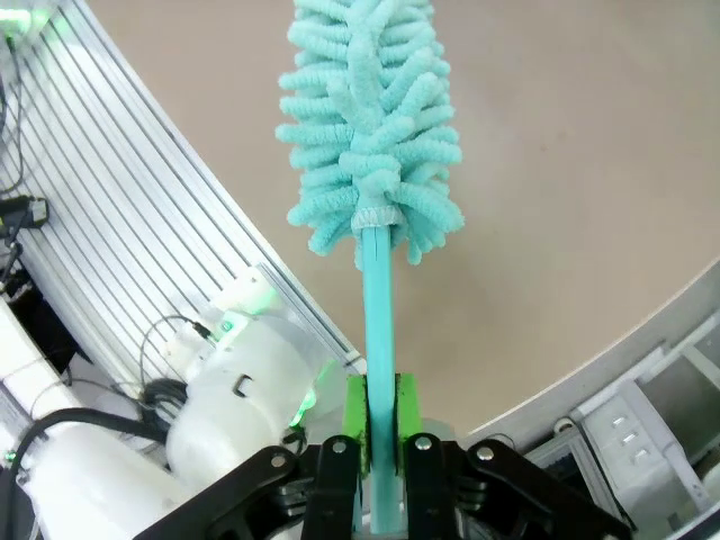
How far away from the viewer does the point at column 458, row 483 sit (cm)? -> 9.5
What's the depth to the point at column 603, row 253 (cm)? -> 35.6
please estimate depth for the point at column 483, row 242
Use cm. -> 36.8
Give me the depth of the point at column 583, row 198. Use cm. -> 34.1
